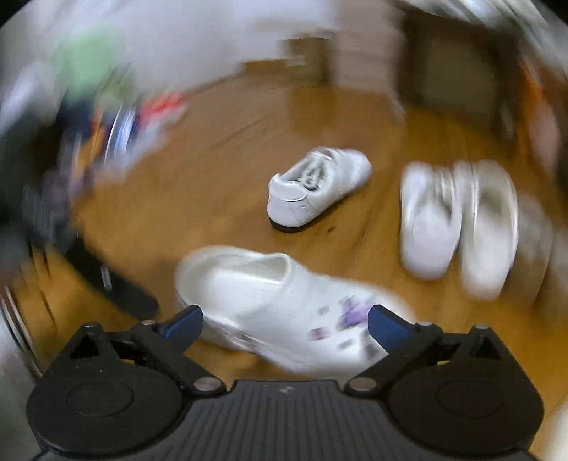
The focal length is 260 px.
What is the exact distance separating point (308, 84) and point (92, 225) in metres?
1.036

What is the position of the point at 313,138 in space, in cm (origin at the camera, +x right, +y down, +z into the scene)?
(6.8, -26.2, 62.1)

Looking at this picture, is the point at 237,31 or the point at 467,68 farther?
the point at 237,31

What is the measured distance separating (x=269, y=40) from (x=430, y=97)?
1200 mm

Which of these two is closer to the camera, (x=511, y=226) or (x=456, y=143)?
(x=511, y=226)

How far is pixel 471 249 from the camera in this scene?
28.6cm

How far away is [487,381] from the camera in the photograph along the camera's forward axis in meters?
0.046

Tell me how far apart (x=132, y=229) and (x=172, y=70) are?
1405mm

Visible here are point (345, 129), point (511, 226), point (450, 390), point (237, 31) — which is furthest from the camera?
point (237, 31)

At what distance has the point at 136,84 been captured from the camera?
1154mm

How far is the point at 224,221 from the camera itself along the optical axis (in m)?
0.445

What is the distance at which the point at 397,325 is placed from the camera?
0.100 meters

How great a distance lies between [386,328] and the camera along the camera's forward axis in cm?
10.7

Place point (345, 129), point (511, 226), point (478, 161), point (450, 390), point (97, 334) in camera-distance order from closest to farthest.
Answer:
point (450, 390), point (97, 334), point (511, 226), point (478, 161), point (345, 129)

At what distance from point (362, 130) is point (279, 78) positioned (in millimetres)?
892

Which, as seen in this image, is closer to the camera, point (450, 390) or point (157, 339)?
point (450, 390)

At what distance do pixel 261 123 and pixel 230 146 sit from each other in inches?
6.42

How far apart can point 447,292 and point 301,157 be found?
0.404 m

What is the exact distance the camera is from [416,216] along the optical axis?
0.287 meters

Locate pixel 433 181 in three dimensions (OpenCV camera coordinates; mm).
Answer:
(206, -88, 326)

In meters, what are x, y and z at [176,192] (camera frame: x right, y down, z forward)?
(-0.241, -0.114, 0.542)

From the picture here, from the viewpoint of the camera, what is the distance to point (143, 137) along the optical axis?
0.879 meters

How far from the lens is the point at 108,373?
5.1 cm
